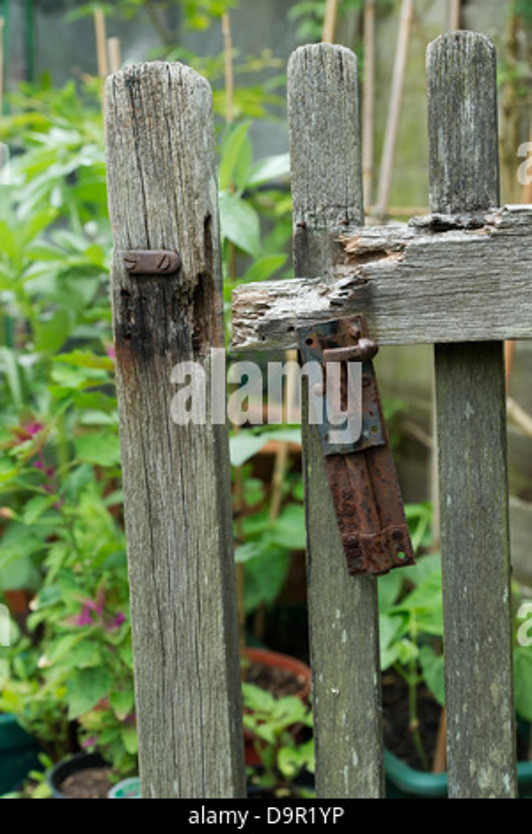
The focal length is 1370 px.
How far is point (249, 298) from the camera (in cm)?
87.8
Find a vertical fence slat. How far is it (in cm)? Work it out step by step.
Pixel: (470, 448)
Opposite edges: (460, 32), (481, 794)
Apparent size = √((481 - 460)² + (794 - 32)²) = 762 px
Physical size ≈ 49.7 cm
Distance = focal length · physical size / apparent size = 1370 · 49.7 / 762 = 89.4 cm
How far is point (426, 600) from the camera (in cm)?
112.7
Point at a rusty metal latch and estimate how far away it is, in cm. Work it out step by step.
Pixel: (357, 446)
Opposite edges: (332, 320), (382, 572)
Apparent size = √((382 - 332)² + (572 - 320)²) = 257 px
Physical size ≈ 16.6 cm
Distance = focal length · physical size / apparent size = 1370 · 16.6 / 257 = 88.5 cm
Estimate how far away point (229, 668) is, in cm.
91.0
